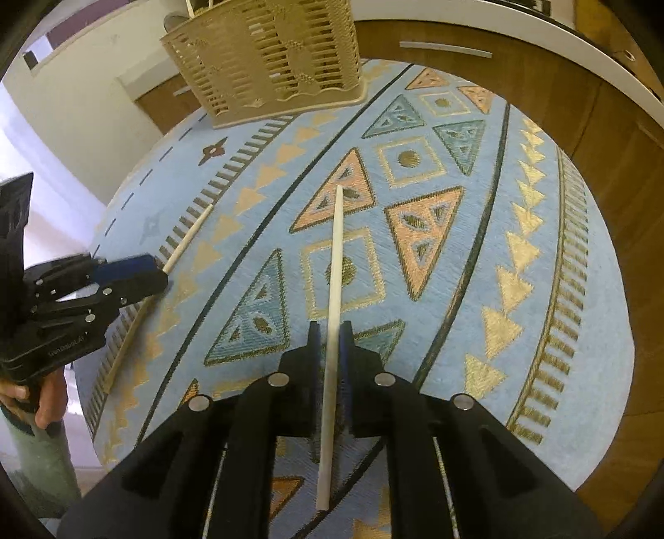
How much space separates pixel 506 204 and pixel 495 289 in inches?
2.58

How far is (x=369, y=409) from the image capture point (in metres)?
0.07

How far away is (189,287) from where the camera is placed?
16.6cm

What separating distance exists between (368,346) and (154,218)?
0.778 ft

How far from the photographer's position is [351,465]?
0.10 metres

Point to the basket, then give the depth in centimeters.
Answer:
(270, 62), 17.4 centimeters

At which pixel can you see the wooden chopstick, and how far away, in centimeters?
[189,236], 18.4 centimeters

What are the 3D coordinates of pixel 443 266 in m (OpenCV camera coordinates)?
(0.064, -0.001, 0.135)

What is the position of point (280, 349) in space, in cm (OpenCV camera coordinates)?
(-2.8, 4.5, 13.5)

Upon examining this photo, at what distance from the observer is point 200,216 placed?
0.619ft

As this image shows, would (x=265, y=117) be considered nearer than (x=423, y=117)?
No

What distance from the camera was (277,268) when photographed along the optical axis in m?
0.16

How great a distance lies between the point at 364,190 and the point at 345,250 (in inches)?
1.88

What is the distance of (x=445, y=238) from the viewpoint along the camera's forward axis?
0.14 metres

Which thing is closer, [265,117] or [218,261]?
[218,261]

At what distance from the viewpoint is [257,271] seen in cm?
15.9

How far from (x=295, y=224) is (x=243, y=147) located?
0.12 m

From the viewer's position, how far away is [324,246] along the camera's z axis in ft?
0.51

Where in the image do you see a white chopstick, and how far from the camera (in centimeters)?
[337, 248], 15.1 centimeters

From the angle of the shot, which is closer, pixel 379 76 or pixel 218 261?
pixel 218 261
